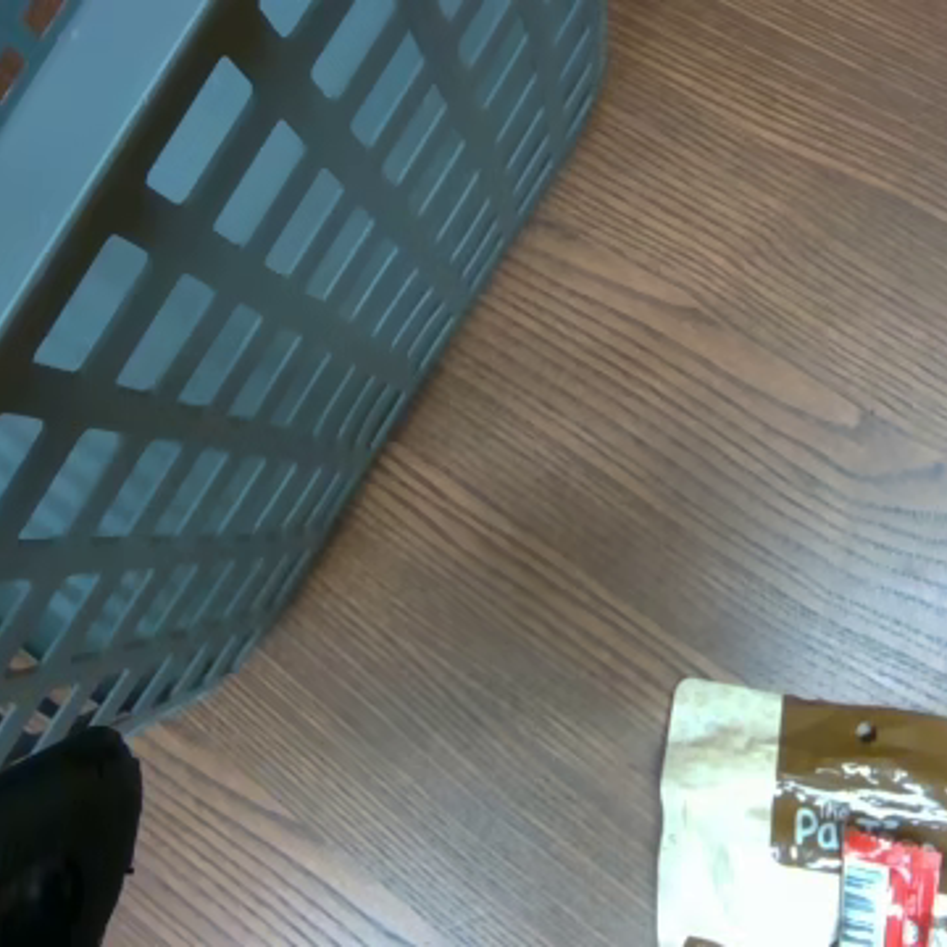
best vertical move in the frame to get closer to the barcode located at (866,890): down
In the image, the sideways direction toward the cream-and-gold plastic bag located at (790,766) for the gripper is right.
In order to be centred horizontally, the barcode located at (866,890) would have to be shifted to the left.
